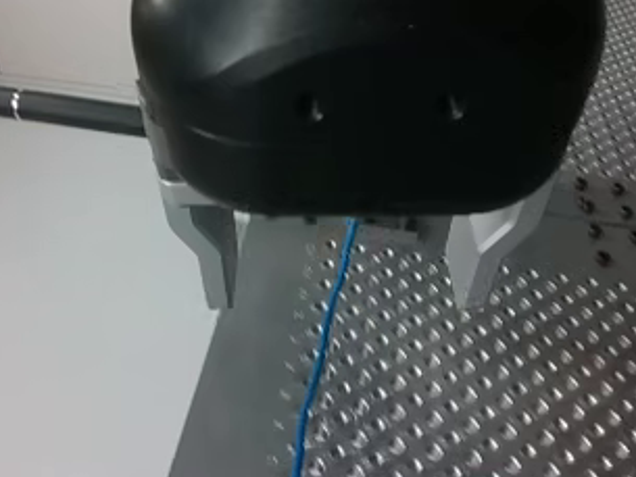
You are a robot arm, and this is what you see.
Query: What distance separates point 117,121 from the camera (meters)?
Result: 0.605 m
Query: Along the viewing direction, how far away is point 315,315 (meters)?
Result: 0.397 m
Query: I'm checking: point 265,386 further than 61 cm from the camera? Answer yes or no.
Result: no
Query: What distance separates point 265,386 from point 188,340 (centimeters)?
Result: 94.3 cm
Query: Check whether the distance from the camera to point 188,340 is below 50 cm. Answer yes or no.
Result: no
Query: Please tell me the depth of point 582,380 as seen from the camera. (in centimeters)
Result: 37.7 cm
